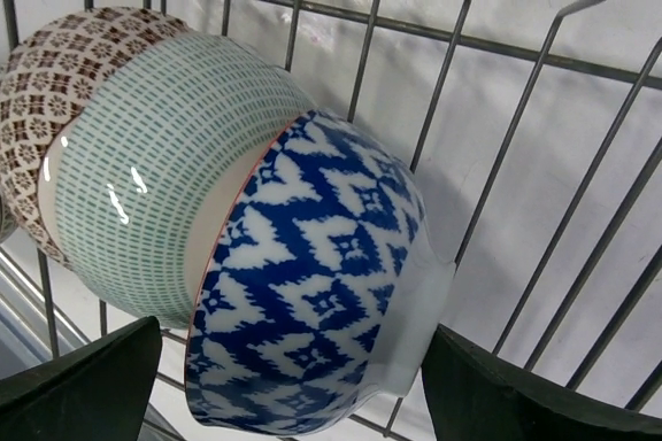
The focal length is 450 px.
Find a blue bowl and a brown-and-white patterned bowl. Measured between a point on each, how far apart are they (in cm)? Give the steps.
Blue bowl: at (323, 224), depth ≈ 10.9 cm
Brown-and-white patterned bowl: at (49, 77), depth ≈ 14.2 cm
Gap across the image ≈ 9.9 cm
Depth gap = 14.2 - 10.9 = 3.3 cm
Straight-line distance = √(gap across the image² + depth gap²) = √(9.9² + 3.3²) = 10.4 cm
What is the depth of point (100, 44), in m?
0.146
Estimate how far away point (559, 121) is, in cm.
17.1
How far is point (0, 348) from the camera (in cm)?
41.1
